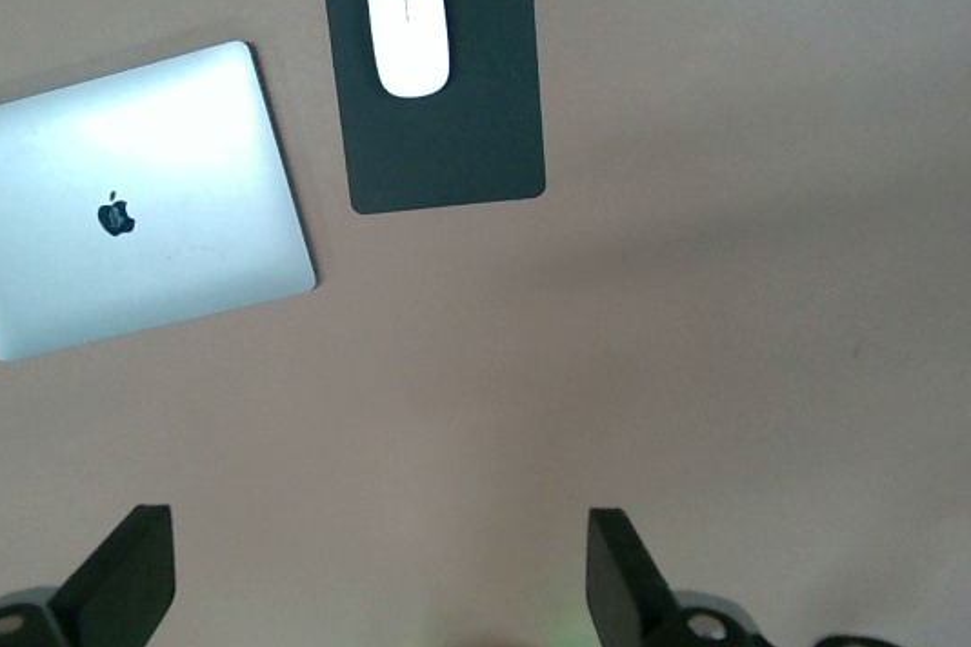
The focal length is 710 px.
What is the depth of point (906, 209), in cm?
59.0
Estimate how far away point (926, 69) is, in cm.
56.3
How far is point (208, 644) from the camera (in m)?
0.713
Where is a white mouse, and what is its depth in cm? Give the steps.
Pixel: (410, 19)
Opposite edges: (369, 25), (446, 16)
Span in pixels = √((446 − 369)² + (25 − 16)²) = 78 px
Actual span ≈ 6.0 cm
Depth = focal length × actual span ÷ span in pixels = 710 × 6.0 ÷ 78 = 54.6 cm
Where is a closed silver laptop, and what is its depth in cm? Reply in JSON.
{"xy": [110, 199], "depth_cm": 59.7}
